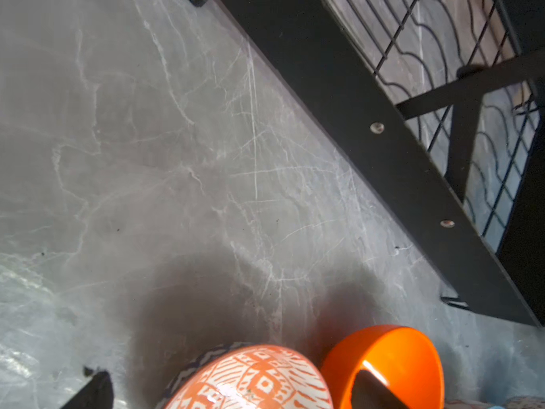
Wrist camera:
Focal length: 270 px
Q1. Stitching this image onto the right end of a panorama, would the dish rack at (x=449, y=92) sit nearer the stitch line than the far edge?
Options: yes | no
A1. no

Q2. Which side edge of the image, left or right, would the dish rack at (x=449, y=92) reach if pushed sideways along the longest route out?
Options: left | right
A2. left

